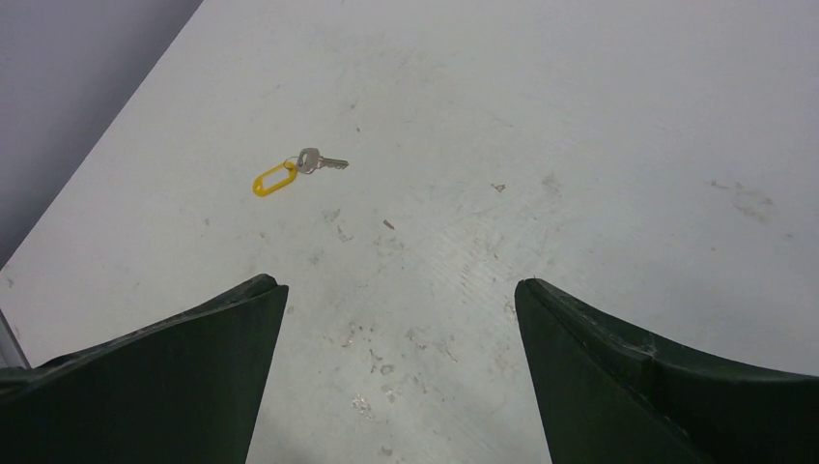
L/R of the silver key at <311, 161> w.r.t. gripper	left
the silver key at <311, 161> forward separation from fingertips along the approach axis	21.7 cm
